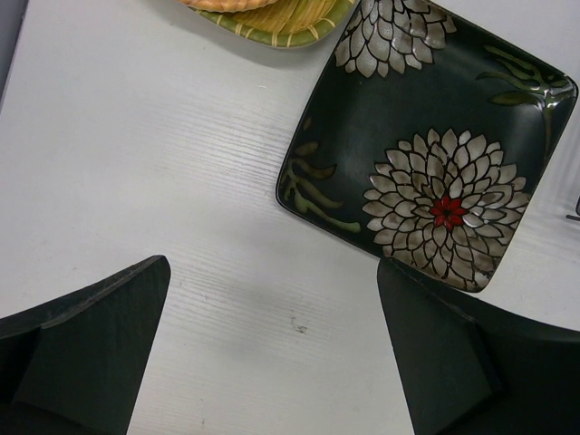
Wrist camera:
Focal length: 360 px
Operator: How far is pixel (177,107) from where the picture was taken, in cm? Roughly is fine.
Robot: 29
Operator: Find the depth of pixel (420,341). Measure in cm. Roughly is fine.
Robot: 10
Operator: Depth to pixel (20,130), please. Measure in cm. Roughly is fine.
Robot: 28
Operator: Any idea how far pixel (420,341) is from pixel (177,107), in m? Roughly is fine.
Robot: 0.26
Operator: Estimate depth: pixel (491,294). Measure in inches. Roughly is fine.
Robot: 12
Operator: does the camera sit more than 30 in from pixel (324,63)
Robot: Nope
